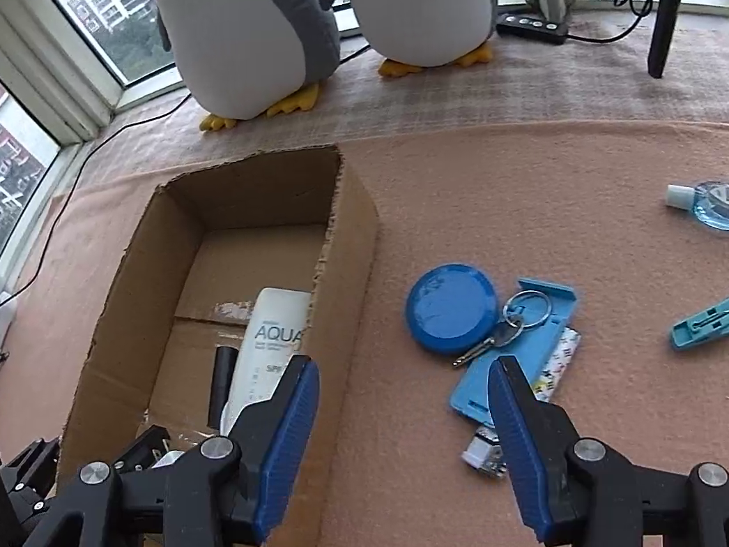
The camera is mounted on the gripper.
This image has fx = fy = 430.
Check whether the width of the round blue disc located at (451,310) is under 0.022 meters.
no

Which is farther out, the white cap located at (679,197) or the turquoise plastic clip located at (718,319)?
the white cap

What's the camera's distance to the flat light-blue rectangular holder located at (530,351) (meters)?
~0.198 meters

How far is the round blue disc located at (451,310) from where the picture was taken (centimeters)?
~22.3 centimeters

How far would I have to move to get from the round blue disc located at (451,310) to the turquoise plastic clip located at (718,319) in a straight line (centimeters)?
~14.1 centimeters

